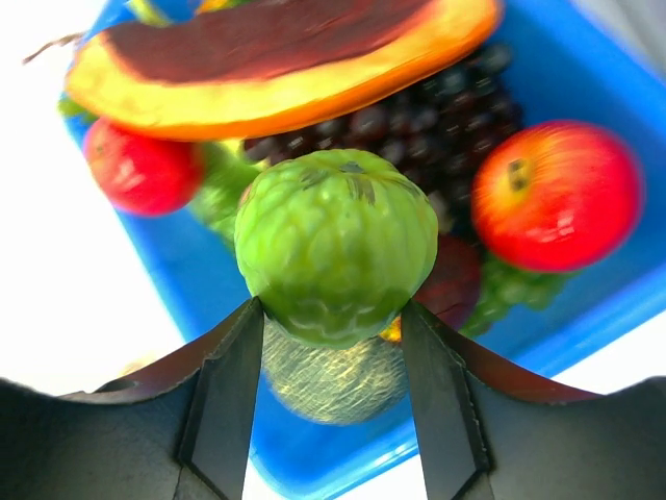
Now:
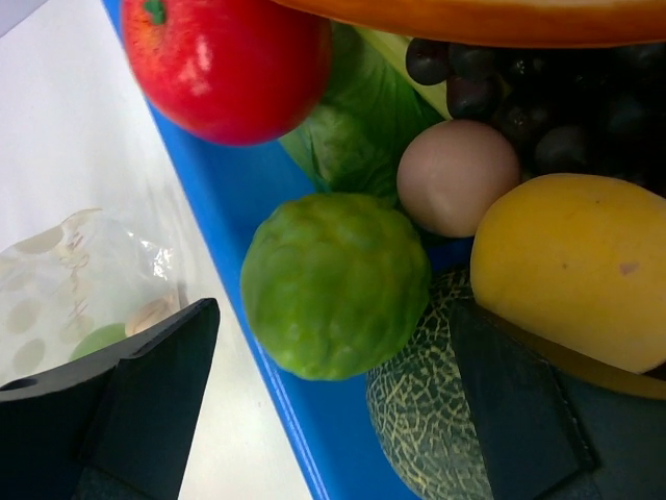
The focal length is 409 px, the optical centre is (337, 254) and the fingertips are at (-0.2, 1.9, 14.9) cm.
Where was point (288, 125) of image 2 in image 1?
[183, 198]
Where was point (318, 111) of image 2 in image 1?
[205, 190]
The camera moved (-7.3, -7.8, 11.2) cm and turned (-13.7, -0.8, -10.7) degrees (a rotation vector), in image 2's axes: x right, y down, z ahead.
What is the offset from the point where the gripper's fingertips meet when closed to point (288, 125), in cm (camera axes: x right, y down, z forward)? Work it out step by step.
Same point in image 1: (183, 198)
Lens distortion: small
Without the rotation = (183, 198) rotated by (13.7, 0.8, 10.7) degrees = (202, 64)
Shift in x = 202 − 288 = -86 px
Pixels from centre = 202 − 337 = -135 px
Depth = (focal length × move right − pixels from centre × move ahead) ÷ shift = (409 × (-7.3) − (-135) × 11.2) ÷ (-86) = (-2985.7 − (-1512)) ÷ (-86) = -1473.7 ÷ (-86) = 17.1 cm
Right of the camera = (x − centre x) × depth ÷ focal length = (288 − 337) × 17.1 ÷ 409 = -2.0 cm
Down from the camera = (y − centre y) × depth ÷ focal length = (125 − 254) × 17.1 ÷ 409 = -5.4 cm
Offset = (right, down, depth) − fingertips = (-2.0, -5.4, 17.1) − (-0.2, 1.9, 14.9) = (-1.8, -7.3, 2.2) cm
Would the fingertips close on that exact spot? no
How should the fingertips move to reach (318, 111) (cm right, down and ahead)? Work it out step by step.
Same point in image 1: (205, 190)
Lens distortion: small
Without the rotation = (205, 190) rotated by (13.7, 0.8, 10.7) degrees = (226, 59)
Shift in x = 226 − 318 = -92 px
Pixels from centre = 226 − 337 = -111 px
Depth = (focal length × move right − pixels from centre × move ahead) ÷ shift = (409 × (-7.3) − (-111) × 11.2) ÷ (-92) = (-2985.7 − (-1243.2)) ÷ (-92) = -1742.5 ÷ (-92) = 18.9 cm
Right of the camera = (x − centre x) × depth ÷ focal length = (318 − 337) × 18.9 ÷ 409 = -0.9 cm
Down from the camera = (y − centre y) × depth ÷ focal length = (111 − 254) × 18.9 ÷ 409 = -6.6 cm
Offset = (right, down, depth) − fingertips = (-0.9, -6.6, 18.9) − (-0.2, 1.9, 14.9) = (-0.7, -8.5, 4.0) cm
Would the fingertips close on that exact spot? no
